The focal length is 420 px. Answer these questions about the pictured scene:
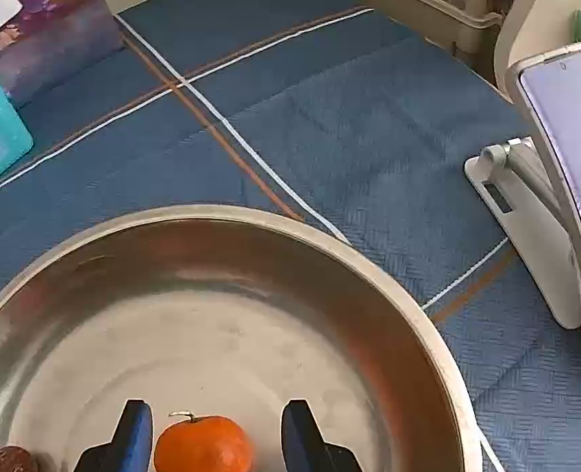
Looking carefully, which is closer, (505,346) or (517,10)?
(505,346)

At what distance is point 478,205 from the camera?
0.22m

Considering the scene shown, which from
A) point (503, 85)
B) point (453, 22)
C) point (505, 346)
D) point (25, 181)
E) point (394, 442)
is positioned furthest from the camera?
point (453, 22)

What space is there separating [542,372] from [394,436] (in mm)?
84

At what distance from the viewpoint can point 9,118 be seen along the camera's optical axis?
0.23m

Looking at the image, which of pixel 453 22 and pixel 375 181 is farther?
pixel 453 22

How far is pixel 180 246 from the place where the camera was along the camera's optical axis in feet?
0.60

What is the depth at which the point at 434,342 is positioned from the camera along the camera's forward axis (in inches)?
5.69

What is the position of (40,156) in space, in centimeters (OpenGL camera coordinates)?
(-16.8, 6.1, -25.0)

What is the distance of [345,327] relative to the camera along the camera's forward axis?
16.9 centimetres

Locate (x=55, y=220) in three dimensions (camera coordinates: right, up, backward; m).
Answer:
(-0.132, 0.012, -0.214)

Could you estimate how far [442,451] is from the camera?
5.15 inches

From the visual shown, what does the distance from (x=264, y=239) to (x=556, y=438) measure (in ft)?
0.54

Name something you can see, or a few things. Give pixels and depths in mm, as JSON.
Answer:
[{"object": "steel bowl", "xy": [201, 224], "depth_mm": 178}, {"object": "stand", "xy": [529, 227], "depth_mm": 205}, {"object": "smaller tangerine", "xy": [203, 456], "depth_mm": 126}]

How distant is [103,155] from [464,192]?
21.6 cm

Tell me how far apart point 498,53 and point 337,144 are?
6.20 inches

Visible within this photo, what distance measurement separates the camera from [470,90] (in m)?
0.27

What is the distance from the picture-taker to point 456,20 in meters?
0.33
